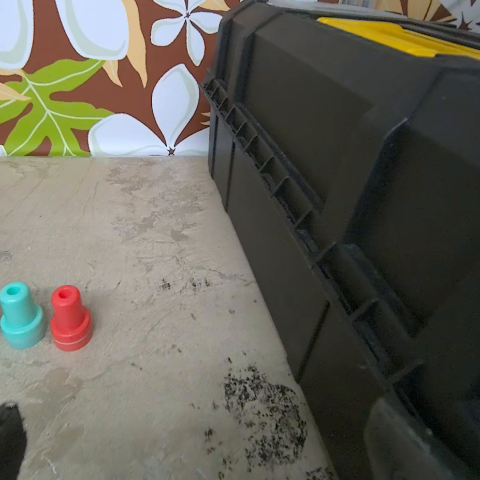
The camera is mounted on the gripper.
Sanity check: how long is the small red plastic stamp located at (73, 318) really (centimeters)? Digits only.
4.2
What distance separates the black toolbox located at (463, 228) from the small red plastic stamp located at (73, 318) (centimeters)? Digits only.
20.6
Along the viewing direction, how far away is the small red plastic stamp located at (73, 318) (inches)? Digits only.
8.8
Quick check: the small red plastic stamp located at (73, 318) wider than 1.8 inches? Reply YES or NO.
NO
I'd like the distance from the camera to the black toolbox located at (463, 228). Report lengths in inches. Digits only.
4.3
